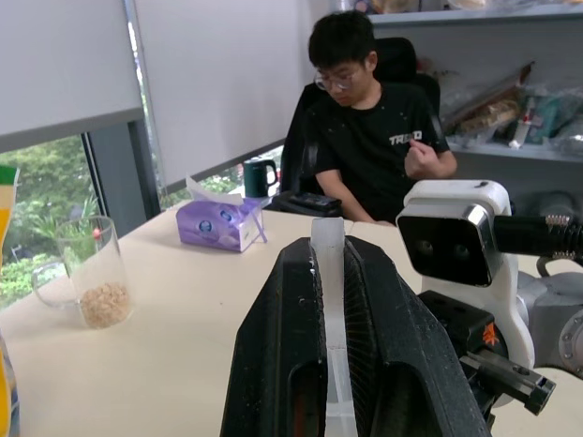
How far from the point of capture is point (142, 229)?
0.664m

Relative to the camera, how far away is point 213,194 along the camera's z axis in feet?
1.912

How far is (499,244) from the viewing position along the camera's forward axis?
6.43 inches

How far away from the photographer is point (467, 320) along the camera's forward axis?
167mm

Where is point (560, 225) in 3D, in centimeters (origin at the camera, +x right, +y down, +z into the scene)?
(10.7, 0.3, 14.5)

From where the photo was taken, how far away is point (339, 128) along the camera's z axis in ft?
3.667

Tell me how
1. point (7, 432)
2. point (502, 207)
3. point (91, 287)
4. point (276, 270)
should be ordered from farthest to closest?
point (91, 287), point (7, 432), point (502, 207), point (276, 270)

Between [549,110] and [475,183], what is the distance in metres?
1.405

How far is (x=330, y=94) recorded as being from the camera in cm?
105.9

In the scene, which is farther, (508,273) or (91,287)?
(91,287)

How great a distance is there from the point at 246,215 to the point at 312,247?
0.495m

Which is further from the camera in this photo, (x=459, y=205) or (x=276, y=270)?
(x=459, y=205)

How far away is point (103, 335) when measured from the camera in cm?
42.2

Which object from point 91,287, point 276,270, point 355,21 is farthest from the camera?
point 355,21

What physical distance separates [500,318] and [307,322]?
159mm

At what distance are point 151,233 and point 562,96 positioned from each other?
1384 millimetres

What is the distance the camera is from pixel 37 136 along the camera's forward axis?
755 mm

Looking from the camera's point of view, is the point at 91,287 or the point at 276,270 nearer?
the point at 276,270

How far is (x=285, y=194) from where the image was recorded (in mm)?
1074

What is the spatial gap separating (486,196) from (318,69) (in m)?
0.900

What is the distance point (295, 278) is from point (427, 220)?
4.72 inches

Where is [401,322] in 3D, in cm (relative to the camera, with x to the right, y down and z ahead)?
(1.9, 1.8, 6.4)

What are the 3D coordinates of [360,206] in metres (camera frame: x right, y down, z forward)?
(0.209, -0.035, 1.120)
